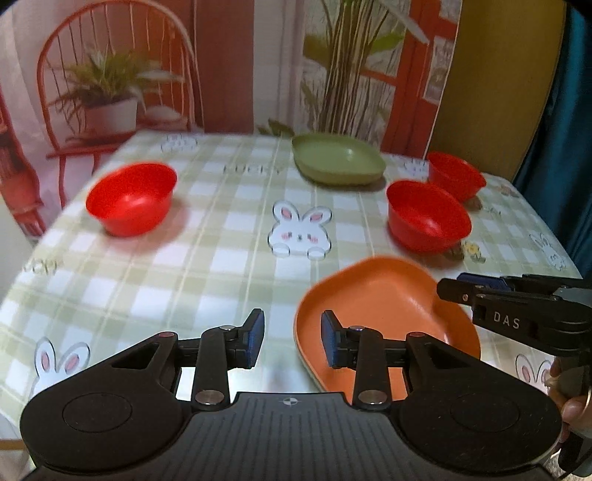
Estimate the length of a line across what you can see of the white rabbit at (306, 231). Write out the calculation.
True size ≈ 6.0 cm
Edges: (273, 227), (327, 235)
Size in the image = √((327 - 273)² + (235 - 227)²) = 55 px
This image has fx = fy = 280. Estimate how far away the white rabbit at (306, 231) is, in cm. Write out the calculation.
Distance = focal length · true size / size in the image = 280 · 6.0 / 55 = 30.5 cm
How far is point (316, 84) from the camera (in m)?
0.46
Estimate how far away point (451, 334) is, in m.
0.21
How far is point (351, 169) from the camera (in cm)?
41.5
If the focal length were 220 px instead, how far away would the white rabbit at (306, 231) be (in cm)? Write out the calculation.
Distance = focal length · true size / size in the image = 220 · 6.0 / 55 = 24.0 cm
